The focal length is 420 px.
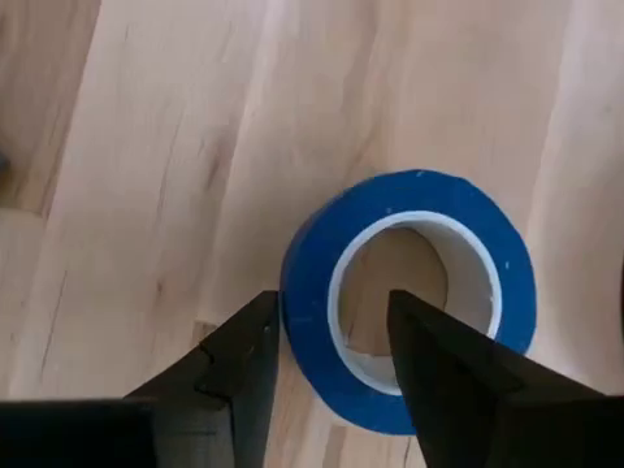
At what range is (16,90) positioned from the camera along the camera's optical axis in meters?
0.109

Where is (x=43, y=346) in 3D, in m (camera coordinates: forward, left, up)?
(0.110, 0.072, -0.030)

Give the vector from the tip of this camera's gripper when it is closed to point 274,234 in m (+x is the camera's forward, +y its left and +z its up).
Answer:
(0.009, 0.017, 0.018)

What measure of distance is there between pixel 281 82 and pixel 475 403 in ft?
0.309

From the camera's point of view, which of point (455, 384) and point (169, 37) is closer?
point (455, 384)

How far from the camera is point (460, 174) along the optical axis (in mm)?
127

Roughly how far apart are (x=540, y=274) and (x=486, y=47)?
0.071 meters

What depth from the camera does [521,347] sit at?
0.104 meters

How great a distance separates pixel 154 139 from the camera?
0.374ft

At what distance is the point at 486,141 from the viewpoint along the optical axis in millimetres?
128

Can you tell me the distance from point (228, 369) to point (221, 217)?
5.9cm

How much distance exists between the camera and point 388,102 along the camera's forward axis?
0.406 feet

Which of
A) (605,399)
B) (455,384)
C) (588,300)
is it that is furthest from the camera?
(588,300)

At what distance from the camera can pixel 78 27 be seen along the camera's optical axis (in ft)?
0.364

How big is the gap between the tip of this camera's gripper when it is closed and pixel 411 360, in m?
0.026

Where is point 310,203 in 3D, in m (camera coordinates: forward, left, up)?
(0.120, 0.001, 0.009)

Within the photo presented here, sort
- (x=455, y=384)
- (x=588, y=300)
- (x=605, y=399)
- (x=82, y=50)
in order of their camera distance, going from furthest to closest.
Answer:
(x=588, y=300) → (x=82, y=50) → (x=455, y=384) → (x=605, y=399)

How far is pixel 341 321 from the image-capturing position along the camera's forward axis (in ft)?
0.399

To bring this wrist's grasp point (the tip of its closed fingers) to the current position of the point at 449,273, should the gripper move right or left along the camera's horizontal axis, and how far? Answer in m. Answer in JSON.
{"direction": "right", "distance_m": 0.033}

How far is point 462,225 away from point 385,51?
2.31 inches

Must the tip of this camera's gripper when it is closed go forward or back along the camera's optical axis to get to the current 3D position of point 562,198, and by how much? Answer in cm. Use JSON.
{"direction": "forward", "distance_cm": 2.3}

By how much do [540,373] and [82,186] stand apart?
0.113 meters

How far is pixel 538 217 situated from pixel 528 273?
0.036 metres

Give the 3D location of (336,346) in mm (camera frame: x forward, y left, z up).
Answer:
(99, -6, -26)

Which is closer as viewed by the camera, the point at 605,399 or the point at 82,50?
the point at 605,399

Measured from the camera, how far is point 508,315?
0.336 feet
